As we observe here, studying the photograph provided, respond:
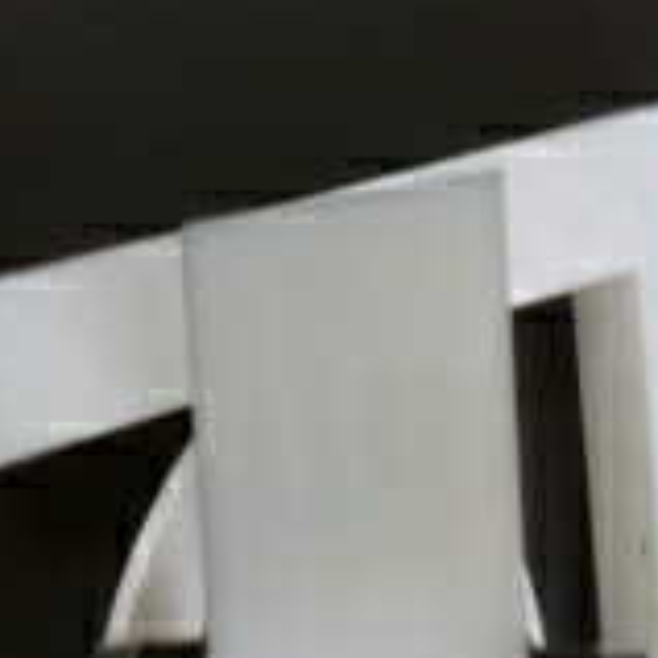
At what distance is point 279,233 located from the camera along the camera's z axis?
0.333 feet

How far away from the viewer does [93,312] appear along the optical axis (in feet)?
0.428

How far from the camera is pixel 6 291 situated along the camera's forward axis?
128mm

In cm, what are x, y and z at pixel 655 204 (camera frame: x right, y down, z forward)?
(7.4, -1.6, 14.9)

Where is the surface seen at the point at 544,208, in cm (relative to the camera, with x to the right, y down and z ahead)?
(4.8, -1.5, 14.6)

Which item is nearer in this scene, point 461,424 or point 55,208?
point 461,424

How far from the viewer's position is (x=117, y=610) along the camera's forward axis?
0.490ft

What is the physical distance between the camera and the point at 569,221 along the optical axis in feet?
0.481

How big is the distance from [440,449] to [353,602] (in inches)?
0.76

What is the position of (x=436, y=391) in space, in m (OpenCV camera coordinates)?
(0.017, 0.006, 0.104)

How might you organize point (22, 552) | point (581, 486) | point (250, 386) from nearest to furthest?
point (250, 386) < point (22, 552) < point (581, 486)

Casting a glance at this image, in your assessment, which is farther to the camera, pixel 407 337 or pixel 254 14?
pixel 254 14

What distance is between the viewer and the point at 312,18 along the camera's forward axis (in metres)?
0.169

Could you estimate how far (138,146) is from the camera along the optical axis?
16.2 cm

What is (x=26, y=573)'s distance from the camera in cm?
15.8

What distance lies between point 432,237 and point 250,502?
37 mm

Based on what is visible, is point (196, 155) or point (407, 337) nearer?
point (407, 337)

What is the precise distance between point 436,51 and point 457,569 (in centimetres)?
9.4

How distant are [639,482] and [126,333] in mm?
118

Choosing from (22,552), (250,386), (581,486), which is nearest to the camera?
(250,386)

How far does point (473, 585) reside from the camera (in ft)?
0.342

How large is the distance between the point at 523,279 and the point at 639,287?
0.027 m
